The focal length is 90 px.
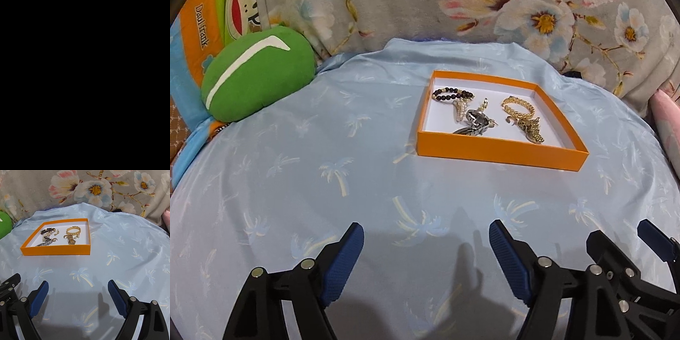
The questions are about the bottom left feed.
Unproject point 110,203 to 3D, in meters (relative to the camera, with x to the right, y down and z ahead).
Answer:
(0.162, -0.315, 0.434)

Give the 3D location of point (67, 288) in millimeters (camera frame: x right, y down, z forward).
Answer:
(-32, 62, 146)

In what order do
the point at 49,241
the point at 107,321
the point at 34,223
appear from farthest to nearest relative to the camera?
the point at 34,223, the point at 49,241, the point at 107,321

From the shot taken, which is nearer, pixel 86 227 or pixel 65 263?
pixel 65 263

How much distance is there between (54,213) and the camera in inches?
15.76

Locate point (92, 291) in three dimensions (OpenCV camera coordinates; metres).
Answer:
(0.014, 0.065, 0.143)

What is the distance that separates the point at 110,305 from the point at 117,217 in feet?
1.289

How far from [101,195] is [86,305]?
50.7 cm

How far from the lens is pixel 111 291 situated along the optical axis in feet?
0.317

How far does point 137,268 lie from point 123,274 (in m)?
0.045

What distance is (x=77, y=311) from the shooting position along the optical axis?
11.4cm

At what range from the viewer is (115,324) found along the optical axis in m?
0.094

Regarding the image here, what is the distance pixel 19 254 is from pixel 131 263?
1.114 feet

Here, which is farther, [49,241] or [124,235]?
[124,235]

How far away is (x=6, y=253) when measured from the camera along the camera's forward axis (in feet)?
0.759

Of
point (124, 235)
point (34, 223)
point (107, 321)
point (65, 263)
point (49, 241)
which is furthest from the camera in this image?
point (34, 223)

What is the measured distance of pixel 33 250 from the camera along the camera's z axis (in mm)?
207

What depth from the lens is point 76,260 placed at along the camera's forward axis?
20.5 cm

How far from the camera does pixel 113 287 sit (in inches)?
3.59

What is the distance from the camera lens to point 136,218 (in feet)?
1.344

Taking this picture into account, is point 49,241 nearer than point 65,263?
No

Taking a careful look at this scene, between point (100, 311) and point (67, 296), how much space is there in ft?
0.203

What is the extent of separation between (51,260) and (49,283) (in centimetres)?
6.8
